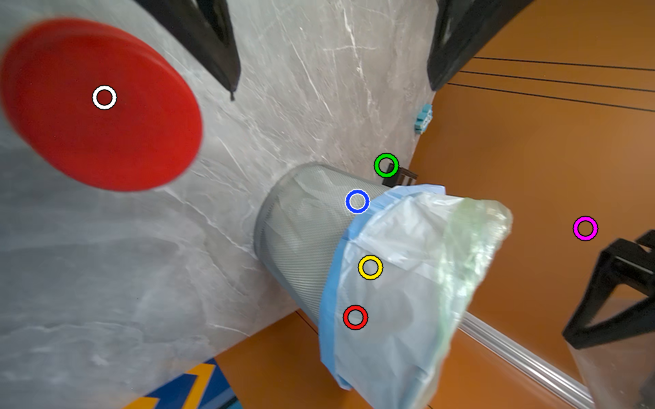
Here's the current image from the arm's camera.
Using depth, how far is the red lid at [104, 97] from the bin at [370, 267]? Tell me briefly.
Around 0.212 m.

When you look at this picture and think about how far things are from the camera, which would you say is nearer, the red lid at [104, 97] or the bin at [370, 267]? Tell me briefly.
Looks like the red lid.

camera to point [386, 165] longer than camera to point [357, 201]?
yes

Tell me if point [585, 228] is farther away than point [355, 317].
yes

